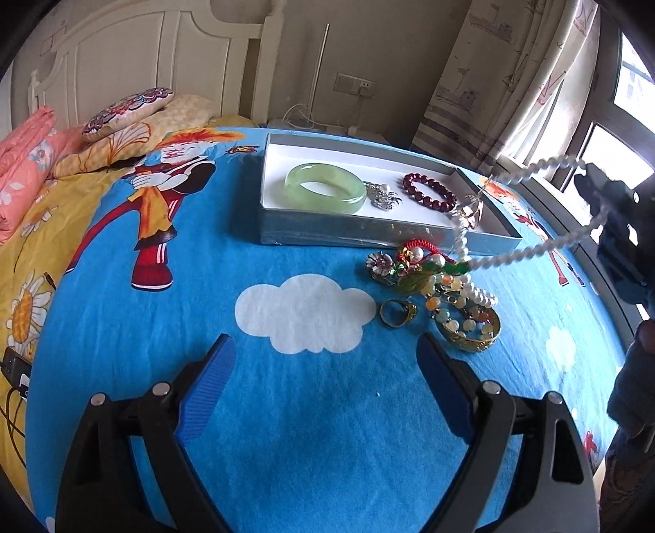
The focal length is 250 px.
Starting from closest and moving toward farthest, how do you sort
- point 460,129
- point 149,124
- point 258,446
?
1. point 258,446
2. point 149,124
3. point 460,129

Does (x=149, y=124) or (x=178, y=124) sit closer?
(x=149, y=124)

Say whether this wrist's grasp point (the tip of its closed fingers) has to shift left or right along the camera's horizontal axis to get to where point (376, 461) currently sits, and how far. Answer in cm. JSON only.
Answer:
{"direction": "right", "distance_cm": 2.6}

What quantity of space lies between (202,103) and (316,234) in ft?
3.178

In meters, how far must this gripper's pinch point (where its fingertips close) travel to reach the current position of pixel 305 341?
0.017

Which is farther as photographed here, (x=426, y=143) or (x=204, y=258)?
(x=426, y=143)

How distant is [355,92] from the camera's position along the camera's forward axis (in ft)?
2.962

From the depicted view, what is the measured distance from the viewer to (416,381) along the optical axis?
135 mm

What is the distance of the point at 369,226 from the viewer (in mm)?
184

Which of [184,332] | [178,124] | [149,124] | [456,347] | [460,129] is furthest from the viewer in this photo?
[460,129]

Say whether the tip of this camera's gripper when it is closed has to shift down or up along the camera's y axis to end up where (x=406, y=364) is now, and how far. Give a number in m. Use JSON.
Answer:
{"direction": "down", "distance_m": 0.023}

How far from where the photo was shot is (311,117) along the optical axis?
965 millimetres

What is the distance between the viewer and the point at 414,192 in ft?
0.932

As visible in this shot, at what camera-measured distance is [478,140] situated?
68.1cm

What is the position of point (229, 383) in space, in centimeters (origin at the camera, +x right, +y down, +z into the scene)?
(-5.0, 5.9, 11.4)

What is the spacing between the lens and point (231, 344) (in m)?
0.112

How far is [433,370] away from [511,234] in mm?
261

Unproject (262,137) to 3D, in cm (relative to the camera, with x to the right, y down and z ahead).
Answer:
(-9.9, -20.3, 34.1)

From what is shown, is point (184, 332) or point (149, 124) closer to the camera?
point (184, 332)

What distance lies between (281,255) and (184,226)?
8.8 centimetres

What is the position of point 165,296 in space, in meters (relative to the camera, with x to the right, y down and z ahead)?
(-0.103, 0.017, 0.138)

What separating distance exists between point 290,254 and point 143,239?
0.404 ft

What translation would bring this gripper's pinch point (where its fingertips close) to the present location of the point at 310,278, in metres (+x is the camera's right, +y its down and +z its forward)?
(-0.011, -0.029, 0.042)

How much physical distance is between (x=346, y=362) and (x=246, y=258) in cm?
9.9

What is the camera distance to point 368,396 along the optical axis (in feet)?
0.408

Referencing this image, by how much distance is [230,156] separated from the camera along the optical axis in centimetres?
28.0

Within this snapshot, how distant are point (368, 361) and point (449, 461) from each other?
0.083m
